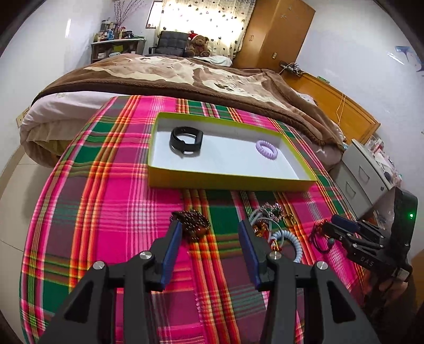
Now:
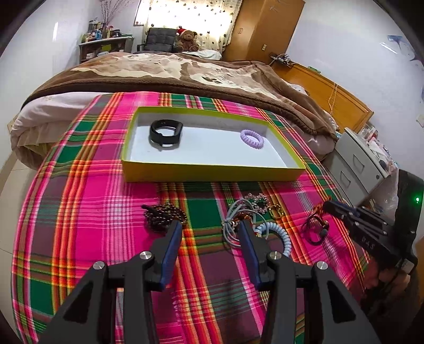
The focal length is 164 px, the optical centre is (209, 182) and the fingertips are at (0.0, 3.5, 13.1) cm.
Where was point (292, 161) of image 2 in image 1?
[303, 173]
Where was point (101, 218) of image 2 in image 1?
[124, 222]
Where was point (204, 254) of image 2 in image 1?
[225, 259]
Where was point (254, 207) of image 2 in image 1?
[270, 215]
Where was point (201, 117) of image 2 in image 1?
[218, 125]
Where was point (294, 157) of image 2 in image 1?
[305, 169]
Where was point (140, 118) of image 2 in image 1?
[159, 123]
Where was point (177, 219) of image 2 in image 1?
[201, 225]
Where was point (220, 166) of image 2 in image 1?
[238, 176]
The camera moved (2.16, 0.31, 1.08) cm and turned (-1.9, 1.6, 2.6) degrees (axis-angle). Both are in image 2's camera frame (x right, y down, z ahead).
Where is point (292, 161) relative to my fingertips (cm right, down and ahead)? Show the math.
Same point in image 1: (303, 173)
Lens distortion: too large to triangulate
Depth by eye ≈ 27.7 cm
Right of the camera ≈ 15.6 cm
Down from the camera ≈ -3.8 cm
From the fingertips = (right, down, depth) - fingertips = (15.6, -3.8, 27.7) - (0.0, 3.5, 13.1) = (15.6, -7.3, 14.6) cm
Between the fingers? no
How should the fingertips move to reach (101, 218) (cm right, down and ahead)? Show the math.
Same point in image 1: (124, 222)
Lens distortion: too large to triangulate
Depth by eye ≈ 14.2 cm
Right of the camera ≈ -11.5 cm
Down from the camera ≈ 3.9 cm
From the fingertips = (right, down, depth) - fingertips = (-11.5, 3.9, 14.2) - (0.0, 3.5, 13.1) = (-11.5, 0.4, 1.1) cm
Between the fingers? no
